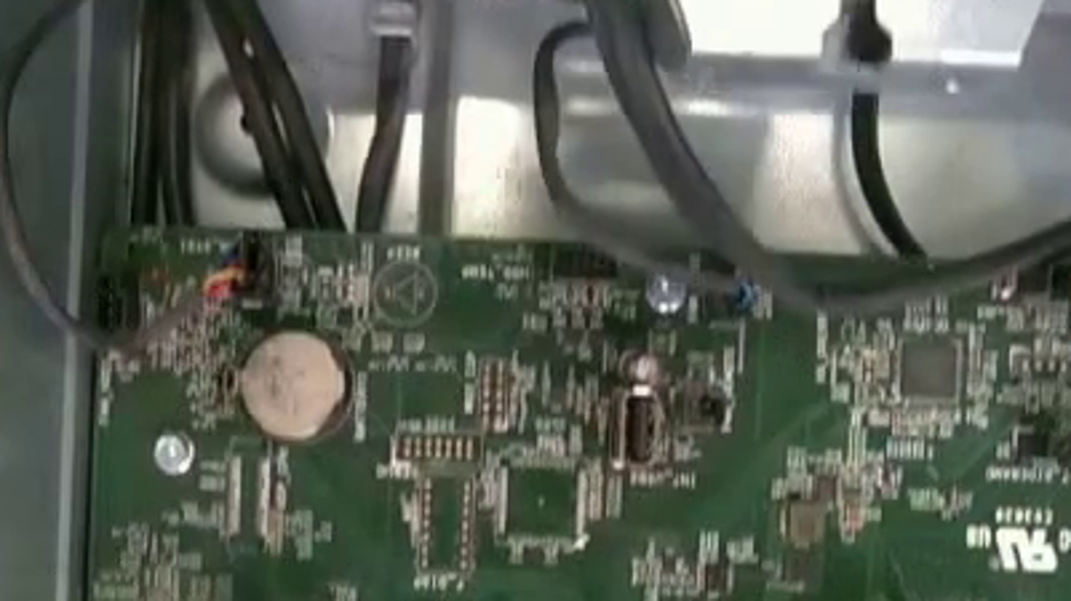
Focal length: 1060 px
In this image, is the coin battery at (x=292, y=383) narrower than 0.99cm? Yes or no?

No.

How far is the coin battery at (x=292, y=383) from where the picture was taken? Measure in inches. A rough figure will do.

It's 8in away.

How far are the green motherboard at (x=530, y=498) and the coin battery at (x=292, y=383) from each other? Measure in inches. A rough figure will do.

That's roughly 2in.

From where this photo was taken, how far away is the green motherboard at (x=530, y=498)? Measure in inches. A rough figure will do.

That's 8in.

